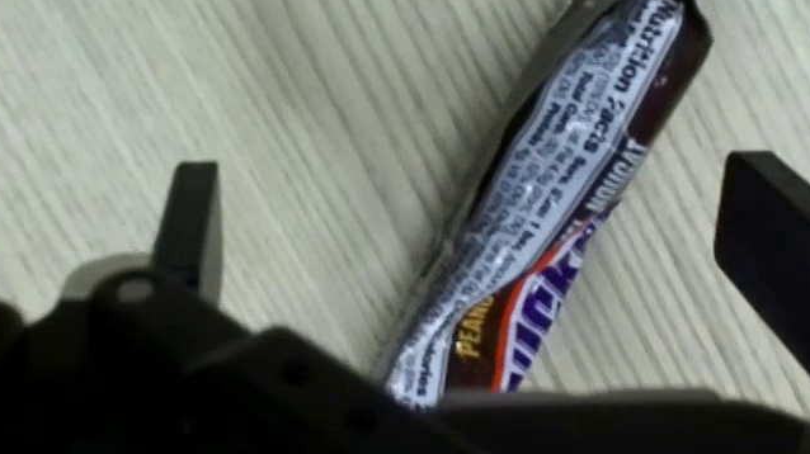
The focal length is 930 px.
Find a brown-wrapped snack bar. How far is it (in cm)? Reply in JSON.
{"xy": [555, 175], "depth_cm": 18.2}
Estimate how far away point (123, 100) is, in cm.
21.3
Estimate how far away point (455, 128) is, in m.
0.21
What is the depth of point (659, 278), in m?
0.22
